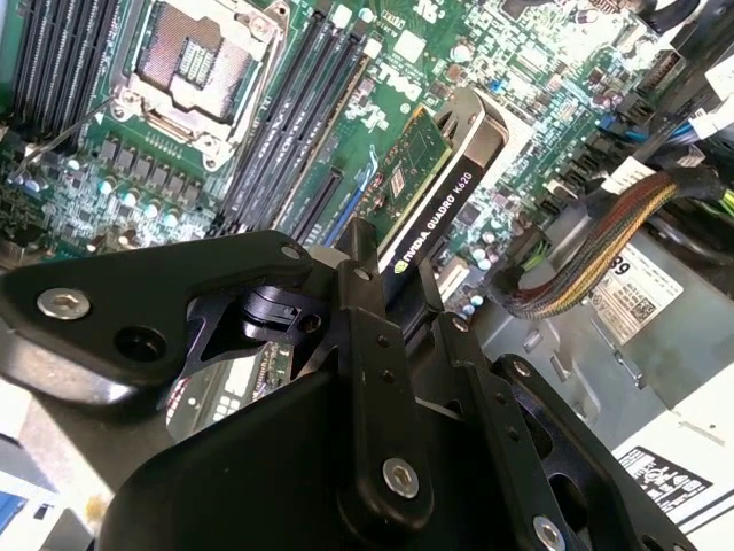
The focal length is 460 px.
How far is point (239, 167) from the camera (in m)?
0.273
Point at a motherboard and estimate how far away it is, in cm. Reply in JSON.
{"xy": [164, 121], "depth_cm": 25.9}
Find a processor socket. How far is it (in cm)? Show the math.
Pixel: (204, 57)
Edge pixels: (137, 41), (262, 92)
Span in pixels = sqrt((262 - 137)^2 + (92 - 41)^2) = 135 px
Actual span ≈ 6.8 cm
Distance = focal length * actual span / span in pixels = 460 * 6.8 / 135 = 23.2 cm
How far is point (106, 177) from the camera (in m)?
0.275
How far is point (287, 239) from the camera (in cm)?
11.4
